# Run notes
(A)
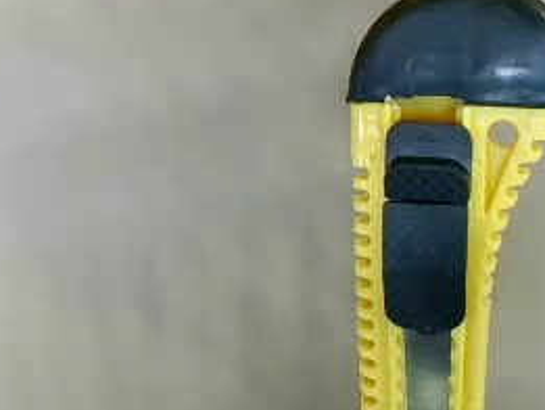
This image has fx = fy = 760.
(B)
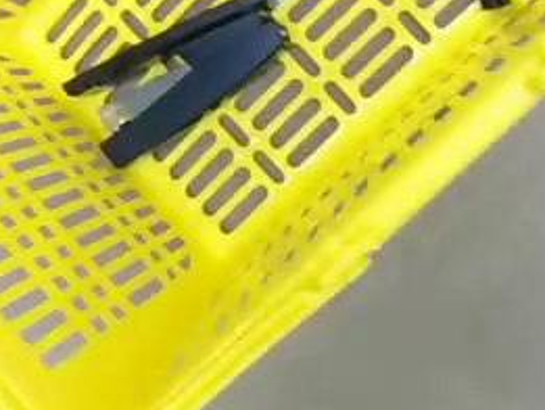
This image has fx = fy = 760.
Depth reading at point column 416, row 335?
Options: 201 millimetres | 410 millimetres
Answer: 410 millimetres
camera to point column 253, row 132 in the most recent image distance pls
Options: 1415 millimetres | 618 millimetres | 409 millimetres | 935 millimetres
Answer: 409 millimetres
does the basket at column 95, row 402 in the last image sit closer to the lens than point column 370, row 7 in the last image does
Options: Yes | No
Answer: Yes
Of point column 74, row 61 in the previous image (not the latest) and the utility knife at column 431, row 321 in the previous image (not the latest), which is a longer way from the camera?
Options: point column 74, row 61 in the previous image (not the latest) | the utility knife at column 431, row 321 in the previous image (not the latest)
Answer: point column 74, row 61 in the previous image (not the latest)
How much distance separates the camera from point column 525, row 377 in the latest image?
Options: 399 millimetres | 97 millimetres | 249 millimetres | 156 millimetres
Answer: 399 millimetres
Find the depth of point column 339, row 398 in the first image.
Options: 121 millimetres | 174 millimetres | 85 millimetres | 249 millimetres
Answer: 174 millimetres
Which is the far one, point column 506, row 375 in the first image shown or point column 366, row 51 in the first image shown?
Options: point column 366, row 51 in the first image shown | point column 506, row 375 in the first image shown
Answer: point column 506, row 375 in the first image shown
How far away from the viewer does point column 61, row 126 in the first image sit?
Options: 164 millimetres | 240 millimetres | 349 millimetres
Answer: 164 millimetres
